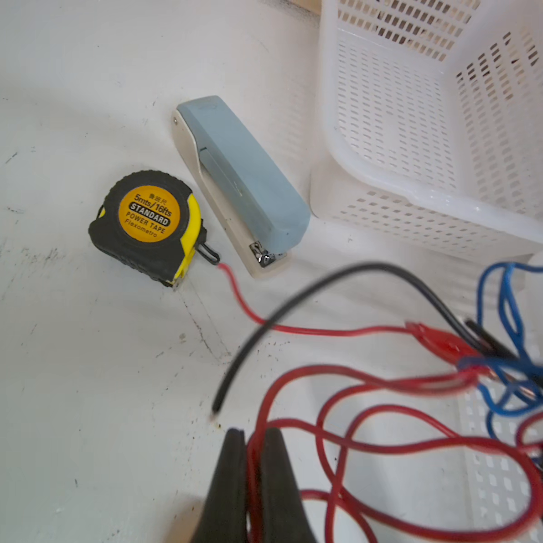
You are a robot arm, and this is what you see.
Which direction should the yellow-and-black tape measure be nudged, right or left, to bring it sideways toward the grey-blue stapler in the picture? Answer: right
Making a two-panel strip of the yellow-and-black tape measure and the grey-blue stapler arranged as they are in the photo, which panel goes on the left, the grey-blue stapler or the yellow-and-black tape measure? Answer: the yellow-and-black tape measure
